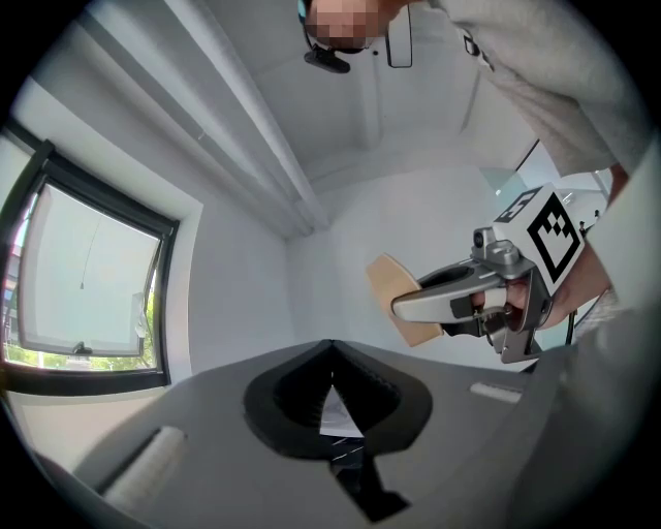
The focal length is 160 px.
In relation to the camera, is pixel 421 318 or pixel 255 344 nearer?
pixel 421 318

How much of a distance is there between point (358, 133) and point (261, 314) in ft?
7.240

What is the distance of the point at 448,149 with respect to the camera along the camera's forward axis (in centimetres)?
134.5

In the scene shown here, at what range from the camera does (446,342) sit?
3.210 feet

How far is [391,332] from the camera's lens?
1.119 m

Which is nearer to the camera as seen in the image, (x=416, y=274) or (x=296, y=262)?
(x=416, y=274)

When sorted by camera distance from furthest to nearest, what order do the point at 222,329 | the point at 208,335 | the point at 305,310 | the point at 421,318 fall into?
the point at 305,310 > the point at 222,329 > the point at 208,335 > the point at 421,318

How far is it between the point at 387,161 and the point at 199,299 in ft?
6.591

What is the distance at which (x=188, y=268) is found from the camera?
556mm

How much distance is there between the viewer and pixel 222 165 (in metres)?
0.668

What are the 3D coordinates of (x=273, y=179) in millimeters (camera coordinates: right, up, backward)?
(-366, 539, -870)

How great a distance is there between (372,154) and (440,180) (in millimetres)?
827

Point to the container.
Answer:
[386,281]

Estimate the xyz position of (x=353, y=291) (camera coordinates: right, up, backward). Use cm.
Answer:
(18.2, -22.1, -127.0)

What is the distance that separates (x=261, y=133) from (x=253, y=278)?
2.791 feet

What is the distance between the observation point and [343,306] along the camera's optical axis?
1.265 metres

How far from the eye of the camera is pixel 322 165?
172.6 cm

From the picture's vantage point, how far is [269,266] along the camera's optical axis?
3.940ft
